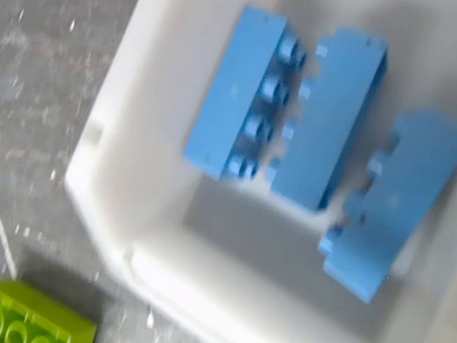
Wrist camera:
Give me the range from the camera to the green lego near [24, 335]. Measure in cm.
20

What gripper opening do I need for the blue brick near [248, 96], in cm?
3

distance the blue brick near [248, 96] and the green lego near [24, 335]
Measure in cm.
16

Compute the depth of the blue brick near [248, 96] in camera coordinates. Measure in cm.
16

